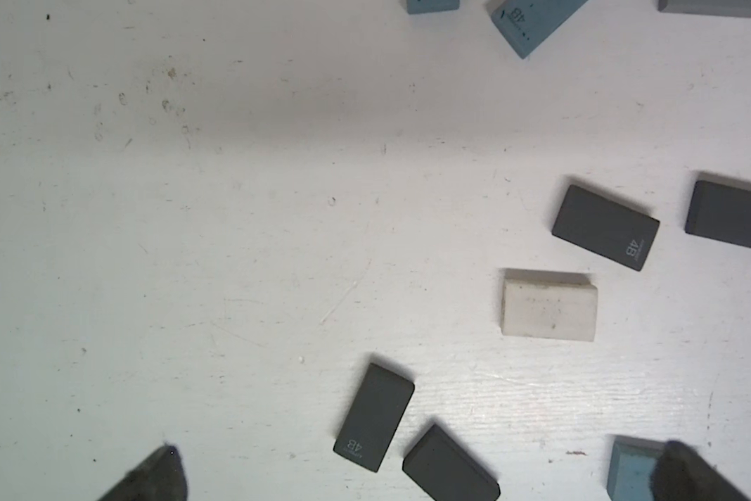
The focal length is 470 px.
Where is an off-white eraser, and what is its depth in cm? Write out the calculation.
Location: (548, 310)
Endpoints: (503, 306), (596, 313)
Size in the image = √((596 - 503)² + (313 - 306)²) = 93 px
Actual size ≈ 4.5 cm
Depth = focal length · actual size / size in the image = 470 · 4.5 / 93 = 22.7 cm
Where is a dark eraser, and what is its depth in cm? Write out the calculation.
Location: (614, 231)
Endpoints: (560, 208), (650, 246)
Size in the image = √((650 - 560)² + (246 - 208)²) = 98 px
Actual size ≈ 4.5 cm
Depth = focal length · actual size / size in the image = 470 · 4.5 / 98 = 21.6 cm
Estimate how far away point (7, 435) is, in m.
0.244
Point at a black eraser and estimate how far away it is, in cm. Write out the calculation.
Location: (440, 466)
Endpoints: (431, 497), (471, 456)
Size in the image = √((471 - 431)² + (497 - 456)²) = 57 px
Actual size ≈ 2.7 cm
Depth = focal length · actual size / size in the image = 470 · 2.7 / 57 = 22.3 cm
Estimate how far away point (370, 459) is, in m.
0.233
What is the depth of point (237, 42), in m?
0.231
